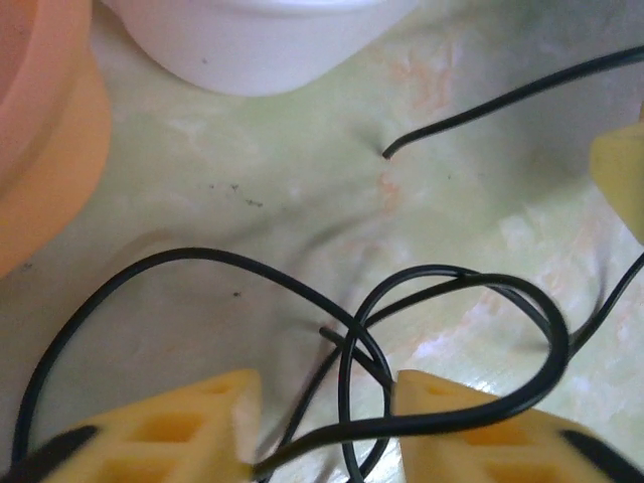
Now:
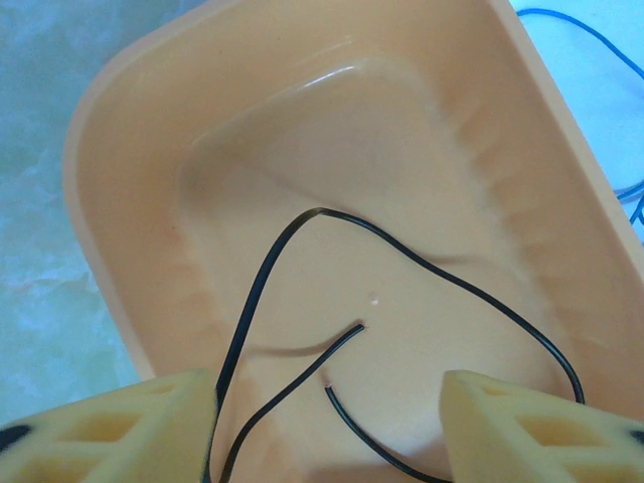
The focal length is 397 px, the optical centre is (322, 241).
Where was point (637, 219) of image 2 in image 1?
out of view
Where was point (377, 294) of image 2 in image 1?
out of view
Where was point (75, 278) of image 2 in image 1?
out of view
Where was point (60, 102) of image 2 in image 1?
out of view
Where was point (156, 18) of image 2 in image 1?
out of view
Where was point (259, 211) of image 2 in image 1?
out of view
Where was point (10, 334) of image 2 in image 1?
out of view
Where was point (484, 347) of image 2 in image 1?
out of view
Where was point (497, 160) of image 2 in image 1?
out of view
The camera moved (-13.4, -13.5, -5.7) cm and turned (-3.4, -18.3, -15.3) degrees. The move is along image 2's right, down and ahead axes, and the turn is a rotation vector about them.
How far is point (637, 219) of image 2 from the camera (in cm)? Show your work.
In image 1: out of view, so can't triangulate
Depth by eye ≈ 18.8 cm
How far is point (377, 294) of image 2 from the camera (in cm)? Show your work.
In image 1: out of view, so can't triangulate
Depth by eye ≈ 18.8 cm
